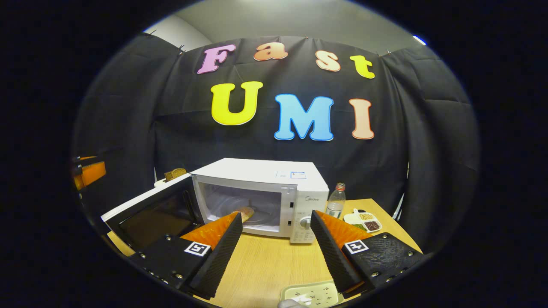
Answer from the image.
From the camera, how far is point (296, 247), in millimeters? about 341 millimeters
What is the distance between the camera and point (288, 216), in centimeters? about 34.4 centimeters
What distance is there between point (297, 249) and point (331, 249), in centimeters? about 35.8 centimeters
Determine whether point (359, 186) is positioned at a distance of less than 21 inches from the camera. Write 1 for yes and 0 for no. 0
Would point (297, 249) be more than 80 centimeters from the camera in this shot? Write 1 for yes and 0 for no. 0
